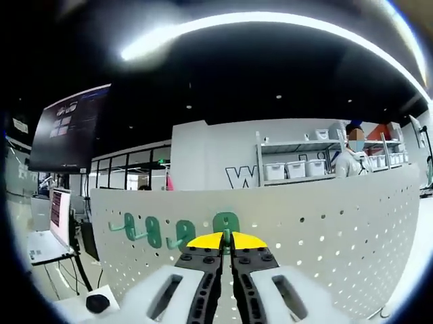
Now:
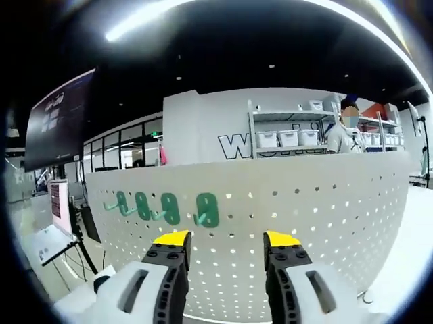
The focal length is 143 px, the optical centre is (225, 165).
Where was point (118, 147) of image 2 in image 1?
[125, 170]
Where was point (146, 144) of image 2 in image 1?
[153, 171]
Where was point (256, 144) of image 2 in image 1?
[263, 177]
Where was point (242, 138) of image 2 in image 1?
[249, 170]
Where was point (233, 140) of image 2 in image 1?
[241, 172]
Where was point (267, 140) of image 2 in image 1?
[275, 172]
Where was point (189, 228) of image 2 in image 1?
hidden
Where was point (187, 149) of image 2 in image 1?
[194, 179]
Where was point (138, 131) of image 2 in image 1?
[146, 156]
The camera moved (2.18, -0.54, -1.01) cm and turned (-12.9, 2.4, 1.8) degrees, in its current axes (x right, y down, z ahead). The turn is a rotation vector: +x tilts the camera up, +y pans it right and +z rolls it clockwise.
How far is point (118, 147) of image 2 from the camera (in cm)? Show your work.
Match in image 1: (125, 170)
Lens distortion: too large to triangulate
Depth by eye ≈ 351.4 cm
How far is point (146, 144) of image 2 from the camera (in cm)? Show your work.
Match in image 1: (153, 171)
Lens distortion: too large to triangulate
Depth by eye ≈ 343.8 cm
